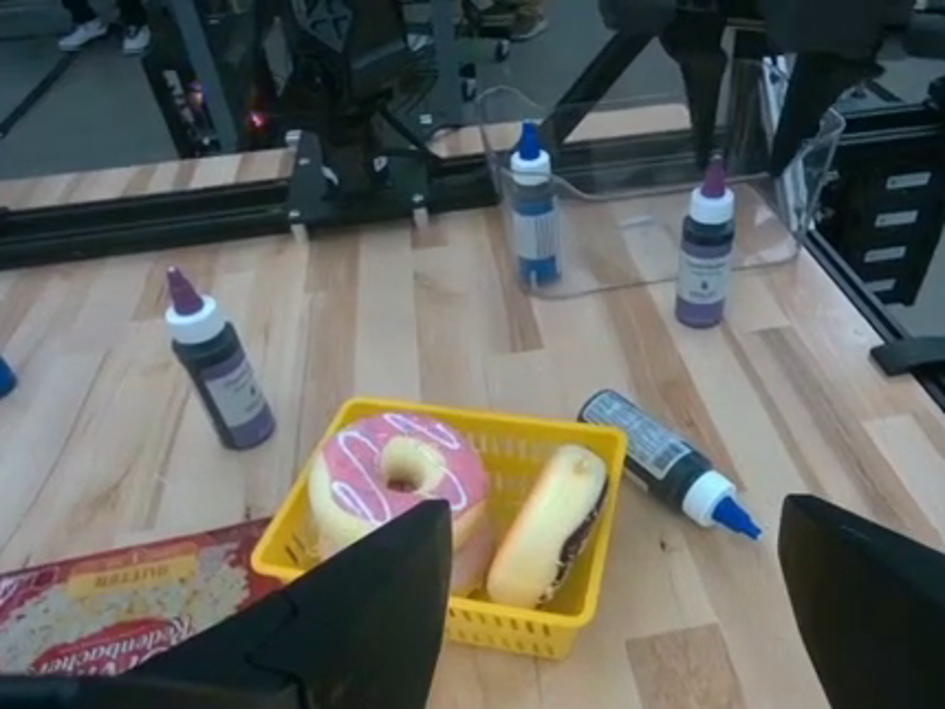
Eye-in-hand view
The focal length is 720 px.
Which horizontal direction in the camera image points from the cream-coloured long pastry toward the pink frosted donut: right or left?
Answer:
Left.
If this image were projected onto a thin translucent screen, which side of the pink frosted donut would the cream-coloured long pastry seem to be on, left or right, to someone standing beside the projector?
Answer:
Right.
